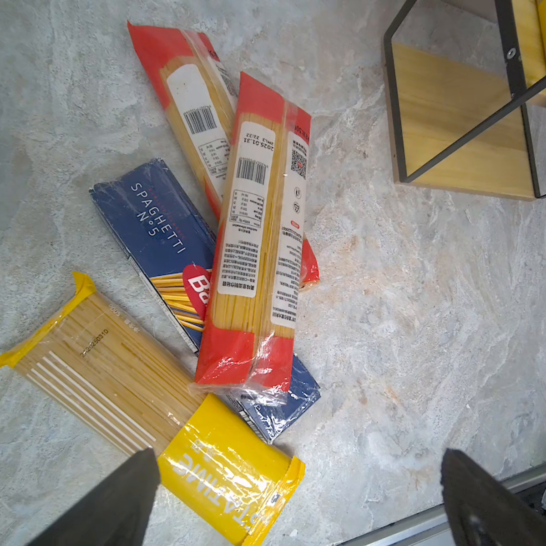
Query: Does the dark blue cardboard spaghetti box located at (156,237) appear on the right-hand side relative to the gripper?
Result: no
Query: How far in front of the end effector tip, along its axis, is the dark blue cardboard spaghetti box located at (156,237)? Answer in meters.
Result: 0.199
